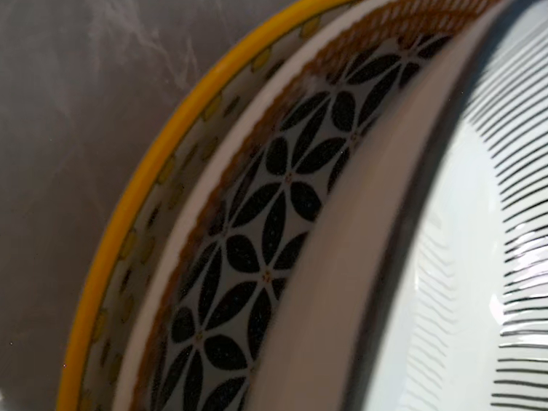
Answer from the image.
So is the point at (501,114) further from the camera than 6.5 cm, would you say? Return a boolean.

true

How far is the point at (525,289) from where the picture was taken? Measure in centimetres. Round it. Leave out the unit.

19

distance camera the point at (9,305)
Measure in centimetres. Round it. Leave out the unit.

11

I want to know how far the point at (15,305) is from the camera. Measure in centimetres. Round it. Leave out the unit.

11

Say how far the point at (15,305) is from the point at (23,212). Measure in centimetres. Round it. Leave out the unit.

2

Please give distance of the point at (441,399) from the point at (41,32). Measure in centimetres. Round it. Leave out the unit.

16

